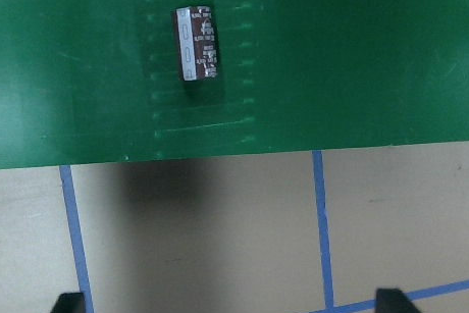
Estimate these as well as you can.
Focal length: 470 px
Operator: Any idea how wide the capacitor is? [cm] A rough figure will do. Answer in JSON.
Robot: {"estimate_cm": 3}
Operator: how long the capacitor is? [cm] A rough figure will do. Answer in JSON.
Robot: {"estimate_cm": 5}
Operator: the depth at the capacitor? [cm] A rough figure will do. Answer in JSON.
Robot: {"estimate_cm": 36}
